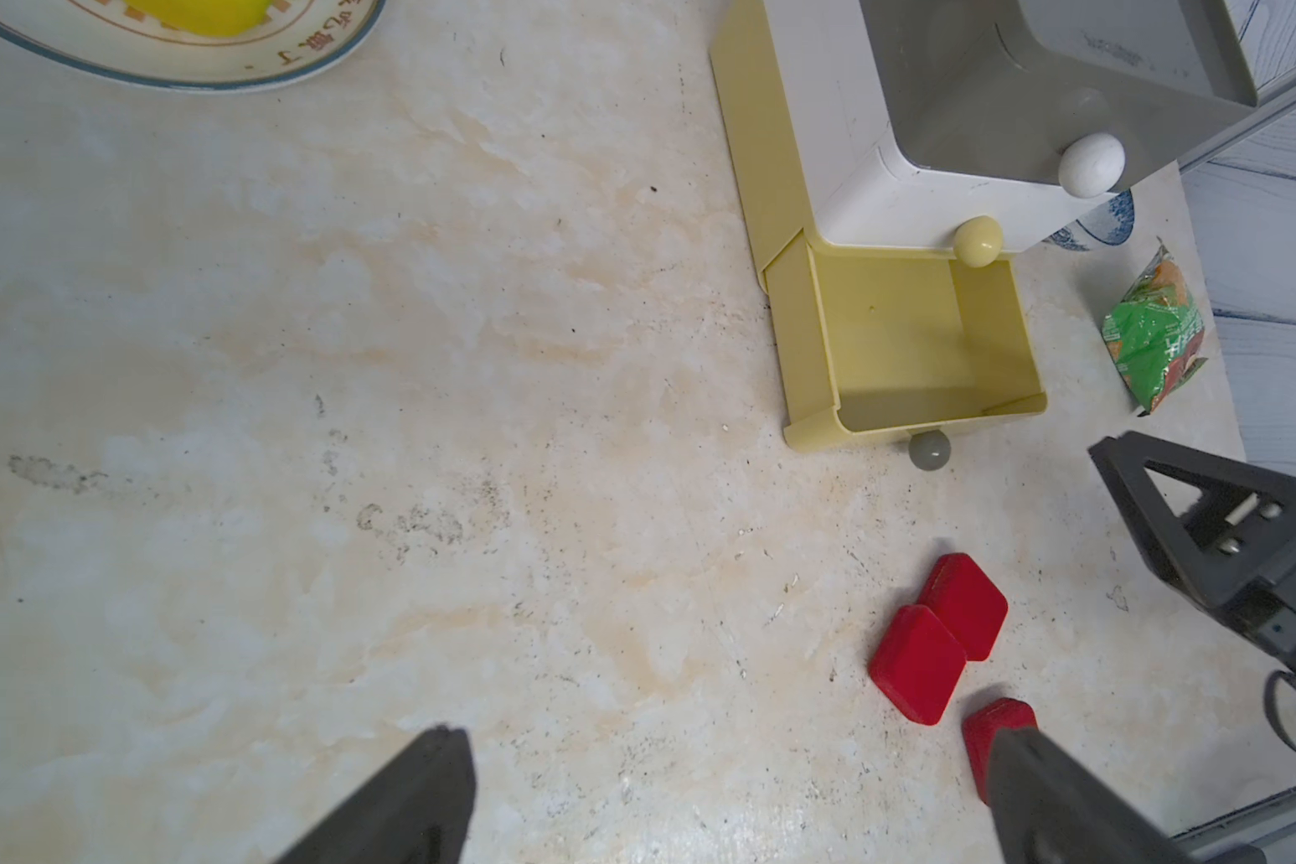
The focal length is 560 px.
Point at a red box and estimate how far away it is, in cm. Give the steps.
Pixel: (921, 659)
Opposite edges: (896, 707), (941, 622)
Apparent size = sqrt((941 - 896)^2 + (707 - 622)^2) = 96 px
Real size: about 5.9 cm
Distance from the camera = focal length * real size / apparent size = 560 * 5.9 / 96 = 34.4 cm
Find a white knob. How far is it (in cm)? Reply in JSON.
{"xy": [1093, 159], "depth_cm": 28.0}
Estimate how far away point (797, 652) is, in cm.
35.4
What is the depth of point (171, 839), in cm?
22.0
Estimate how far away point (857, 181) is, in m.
0.301
